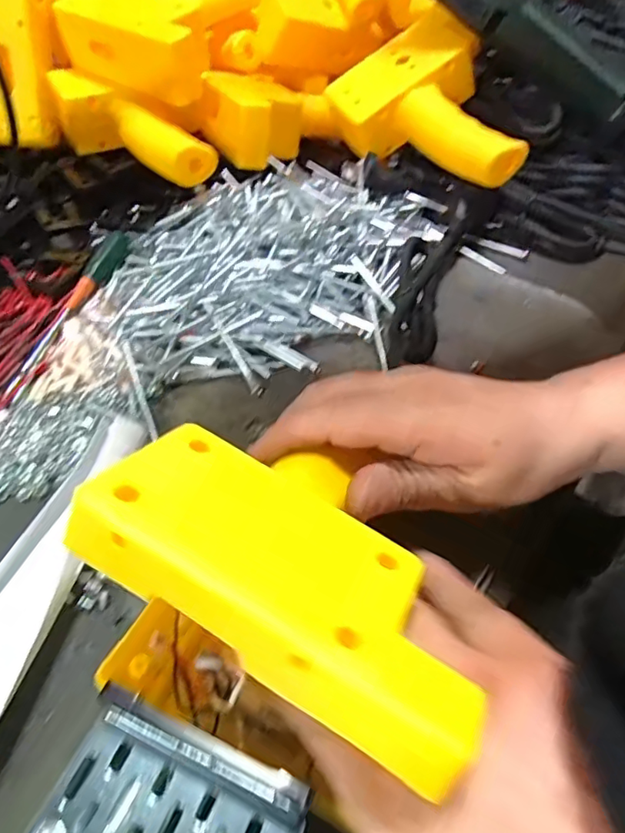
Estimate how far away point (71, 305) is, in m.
0.356
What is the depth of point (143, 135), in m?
0.393
